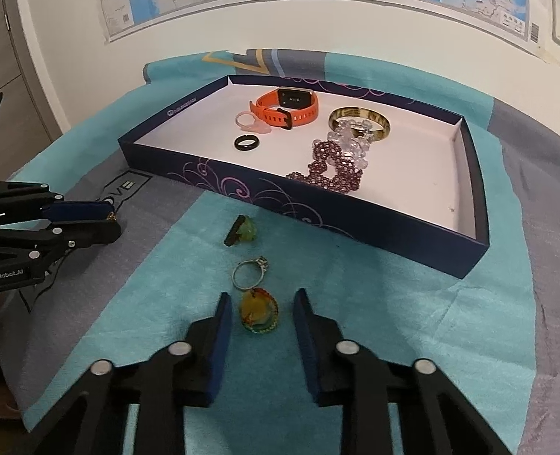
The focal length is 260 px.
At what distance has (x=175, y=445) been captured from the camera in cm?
3.9

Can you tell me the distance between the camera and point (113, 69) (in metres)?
0.558

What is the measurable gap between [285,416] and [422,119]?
284 millimetres

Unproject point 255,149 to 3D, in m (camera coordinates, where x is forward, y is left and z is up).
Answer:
(0.221, 0.020, 0.068)

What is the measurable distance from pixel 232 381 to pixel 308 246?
8.5 cm

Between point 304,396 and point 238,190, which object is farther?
point 238,190

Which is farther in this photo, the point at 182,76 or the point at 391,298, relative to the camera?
the point at 182,76

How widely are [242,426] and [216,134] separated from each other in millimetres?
245

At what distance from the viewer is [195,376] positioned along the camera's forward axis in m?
0.065

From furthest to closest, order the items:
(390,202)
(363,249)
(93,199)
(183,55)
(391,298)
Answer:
(183,55), (93,199), (390,202), (363,249), (391,298)

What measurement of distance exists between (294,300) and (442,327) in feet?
0.262

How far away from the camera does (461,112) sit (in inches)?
10.76

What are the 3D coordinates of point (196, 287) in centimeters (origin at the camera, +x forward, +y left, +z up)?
(13.7, 4.6, -3.3)

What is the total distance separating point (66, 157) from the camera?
0.276 m

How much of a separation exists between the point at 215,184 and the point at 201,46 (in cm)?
41.9

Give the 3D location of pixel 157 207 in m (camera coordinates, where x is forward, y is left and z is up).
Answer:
(0.184, 0.093, 0.016)

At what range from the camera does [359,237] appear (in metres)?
0.147

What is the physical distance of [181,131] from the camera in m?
0.257

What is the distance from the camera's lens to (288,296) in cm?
13.1

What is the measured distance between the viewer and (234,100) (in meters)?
0.308

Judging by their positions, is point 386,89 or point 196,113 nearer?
point 196,113

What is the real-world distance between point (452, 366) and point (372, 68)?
36.2 cm

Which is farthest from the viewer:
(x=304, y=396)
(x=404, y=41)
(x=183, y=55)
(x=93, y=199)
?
(x=183, y=55)
